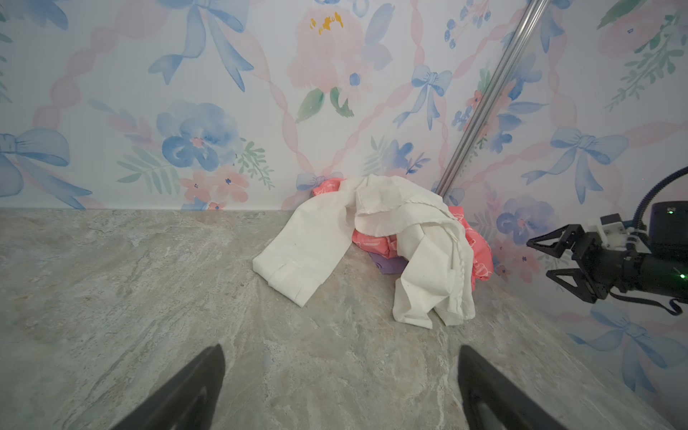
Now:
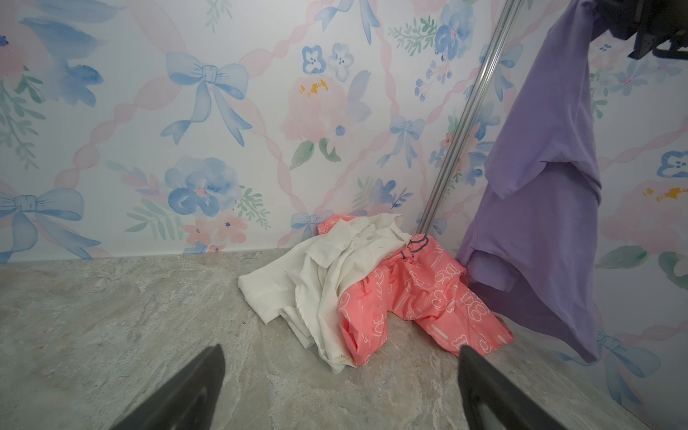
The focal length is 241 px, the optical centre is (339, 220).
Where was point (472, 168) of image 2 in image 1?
[501, 133]
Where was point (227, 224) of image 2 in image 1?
[227, 180]
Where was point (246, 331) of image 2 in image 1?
[244, 293]
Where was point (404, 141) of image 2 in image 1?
[426, 97]
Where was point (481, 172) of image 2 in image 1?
[510, 138]
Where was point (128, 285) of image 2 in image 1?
[121, 238]
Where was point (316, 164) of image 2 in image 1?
[326, 118]
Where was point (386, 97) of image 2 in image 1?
[410, 41]
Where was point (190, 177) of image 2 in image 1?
[185, 125]
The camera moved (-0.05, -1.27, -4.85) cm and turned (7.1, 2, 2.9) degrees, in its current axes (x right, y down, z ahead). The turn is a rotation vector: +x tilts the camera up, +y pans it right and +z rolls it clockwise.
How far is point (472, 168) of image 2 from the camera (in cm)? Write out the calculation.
Match in image 1: (501, 133)
Lens distortion: small
Without the rotation = (501, 133) rotated by (-7.1, -2, -2.9) degrees = (480, 160)
Shift in x = 480 - 472 = 8 px, too small to triangulate
Estimated depth ≈ 85.6 cm
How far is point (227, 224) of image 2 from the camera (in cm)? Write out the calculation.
Match in image 1: (227, 180)
Lens distortion: small
Without the rotation = (227, 180) rotated by (-7.1, -2, -2.9) degrees = (217, 216)
Shift in x = 217 - 227 = -10 px
Pixels from centre = 217 - 339 = -122 px
Depth = (focal length · move right - pixels from centre · move ahead) / shift = (241 · (-0.05) - (-122) · (-4.85)) / (-10) = (-12.05 - 591.7) / (-10) = -603.75 / (-10) = 60.4 cm
